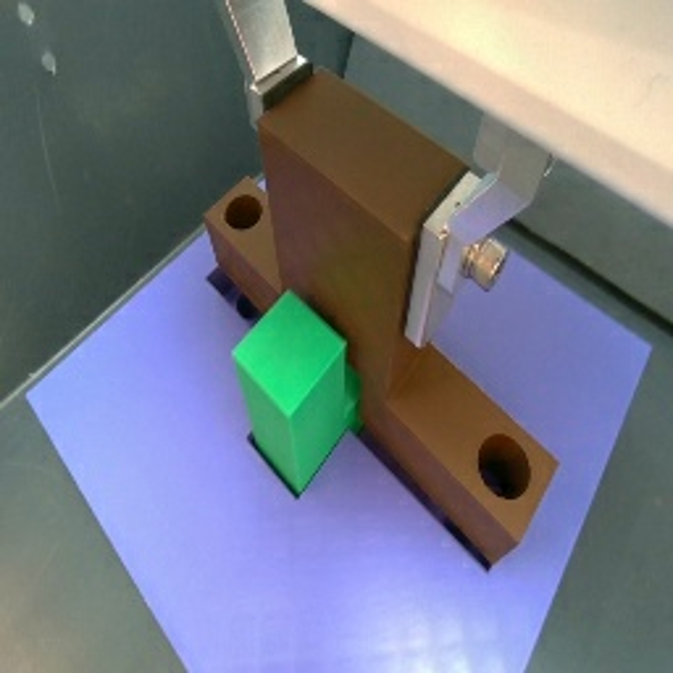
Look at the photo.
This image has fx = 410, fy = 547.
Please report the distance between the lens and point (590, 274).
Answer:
0.308 m.
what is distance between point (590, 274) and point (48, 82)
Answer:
0.376 m.
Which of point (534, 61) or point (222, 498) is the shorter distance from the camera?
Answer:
Point (534, 61).
